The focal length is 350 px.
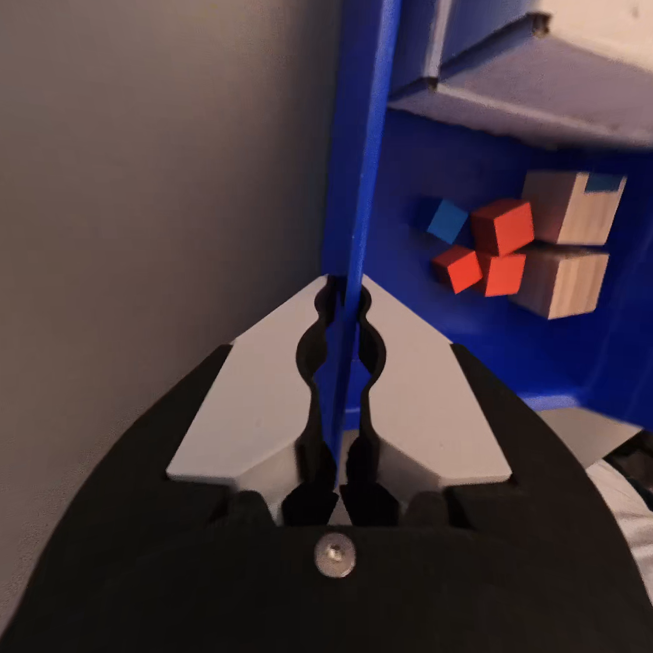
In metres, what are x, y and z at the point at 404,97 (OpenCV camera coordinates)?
(0.035, -0.102, 0.150)

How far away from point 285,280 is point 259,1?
133 mm

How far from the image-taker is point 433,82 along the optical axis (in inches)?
5.09

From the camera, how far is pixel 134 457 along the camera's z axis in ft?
0.234

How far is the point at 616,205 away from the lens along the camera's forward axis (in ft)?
0.632

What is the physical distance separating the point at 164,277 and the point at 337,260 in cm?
10.8

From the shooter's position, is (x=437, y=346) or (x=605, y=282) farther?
(x=605, y=282)

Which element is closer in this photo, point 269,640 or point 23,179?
point 269,640

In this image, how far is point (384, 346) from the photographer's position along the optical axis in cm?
9.4

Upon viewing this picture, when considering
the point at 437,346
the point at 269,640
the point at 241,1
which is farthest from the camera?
the point at 241,1

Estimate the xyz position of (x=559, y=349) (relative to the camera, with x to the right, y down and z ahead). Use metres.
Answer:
(0.173, 0.016, 0.251)

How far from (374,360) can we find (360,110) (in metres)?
0.081

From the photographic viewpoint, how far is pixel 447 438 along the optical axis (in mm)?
71

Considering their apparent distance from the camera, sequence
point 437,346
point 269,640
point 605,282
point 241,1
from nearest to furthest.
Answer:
point 269,640 → point 437,346 → point 241,1 → point 605,282

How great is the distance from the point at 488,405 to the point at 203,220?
16.8 centimetres

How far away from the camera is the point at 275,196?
19.2 cm

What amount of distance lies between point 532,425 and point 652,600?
0.437m

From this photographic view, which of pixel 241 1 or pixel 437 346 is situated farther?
pixel 241 1

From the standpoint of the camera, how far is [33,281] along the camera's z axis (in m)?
0.182

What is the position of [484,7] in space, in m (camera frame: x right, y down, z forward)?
(0.049, -0.098, 0.101)

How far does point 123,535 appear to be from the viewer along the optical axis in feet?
0.197

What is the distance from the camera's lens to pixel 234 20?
15.7 centimetres

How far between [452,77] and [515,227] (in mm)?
107
